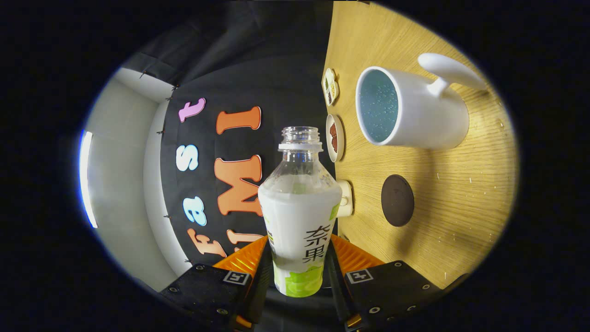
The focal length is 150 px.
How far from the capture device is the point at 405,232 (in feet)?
0.60

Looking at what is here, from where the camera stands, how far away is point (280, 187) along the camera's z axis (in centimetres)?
9.2

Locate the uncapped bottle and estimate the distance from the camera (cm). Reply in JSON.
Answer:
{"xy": [299, 216], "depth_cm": 8.7}

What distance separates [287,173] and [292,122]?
71.7cm

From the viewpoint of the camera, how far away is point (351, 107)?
42.2cm

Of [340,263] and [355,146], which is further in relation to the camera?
[355,146]

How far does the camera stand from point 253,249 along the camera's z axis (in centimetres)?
11.0

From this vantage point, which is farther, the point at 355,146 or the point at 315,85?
the point at 315,85

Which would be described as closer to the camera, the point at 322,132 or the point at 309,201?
the point at 309,201

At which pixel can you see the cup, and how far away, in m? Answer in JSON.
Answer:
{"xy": [405, 108], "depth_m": 0.063}

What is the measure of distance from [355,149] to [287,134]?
0.36m

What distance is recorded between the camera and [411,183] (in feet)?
0.60

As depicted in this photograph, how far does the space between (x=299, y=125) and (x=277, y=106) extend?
7.39 inches

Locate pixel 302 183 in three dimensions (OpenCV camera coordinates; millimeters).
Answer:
(2, 8, 92)

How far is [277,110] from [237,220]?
0.74 meters

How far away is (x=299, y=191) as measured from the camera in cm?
8.9

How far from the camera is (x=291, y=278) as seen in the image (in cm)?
11.2

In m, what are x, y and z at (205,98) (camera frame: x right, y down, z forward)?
(-0.674, -0.606, 0.815)

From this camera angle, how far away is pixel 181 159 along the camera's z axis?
81.9cm
